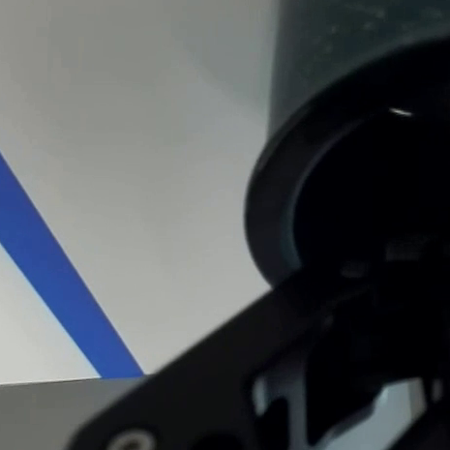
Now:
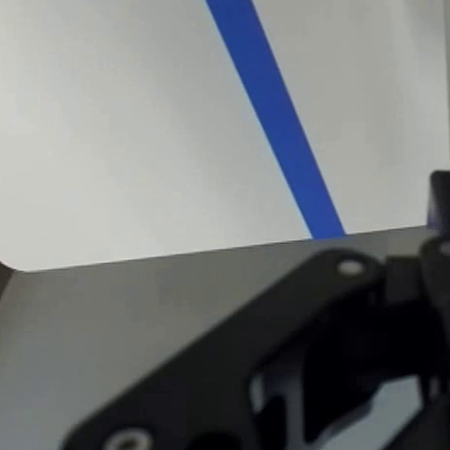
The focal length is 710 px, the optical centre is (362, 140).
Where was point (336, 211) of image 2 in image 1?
[125, 346]
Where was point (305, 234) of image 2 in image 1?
[89, 372]
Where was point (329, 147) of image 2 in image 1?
[114, 289]
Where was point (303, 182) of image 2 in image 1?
[81, 323]
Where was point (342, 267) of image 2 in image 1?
on the gripper
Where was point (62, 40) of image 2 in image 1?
out of view
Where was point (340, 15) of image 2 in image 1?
[116, 151]
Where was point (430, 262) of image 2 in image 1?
on the gripper
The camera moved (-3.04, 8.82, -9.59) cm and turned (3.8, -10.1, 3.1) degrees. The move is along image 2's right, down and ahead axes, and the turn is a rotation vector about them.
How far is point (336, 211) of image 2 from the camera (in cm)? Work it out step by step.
Same point in image 1: (125, 346)
Lens distortion: small
With the camera's turn undone = (125, 346) rotated by (-3.8, 10.1, -3.1) degrees = (266, 398)
Parallax in y = 398 - 211 = 187 px
Pixels from centre = 398 - 140 = 258 px
Depth = (focal length × move down - pixels from centre × move ahead) / parallax = (710 × 8.82 - 258 × (-9.59)) / 187 = (6262.2 - (-2474.22)) / 187 = 8736.42 / 187 = 46.7 cm
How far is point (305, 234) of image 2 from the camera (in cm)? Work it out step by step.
Same point in image 1: (89, 372)
Lens distortion: small
With the camera's turn undone = (89, 372) rotated by (-3.8, 10.1, -3.1) degrees = (234, 423)
Parallax in y = 423 - 234 = 189 px
Pixels from centre = 423 - 140 = 283 px
Depth = (focal length × move down - pixels from centre × move ahead) / parallax = (710 × 8.82 - 283 × (-9.59)) / 189 = (6262.2 - (-2713.97)) / 189 = 8976.17 / 189 = 47.5 cm
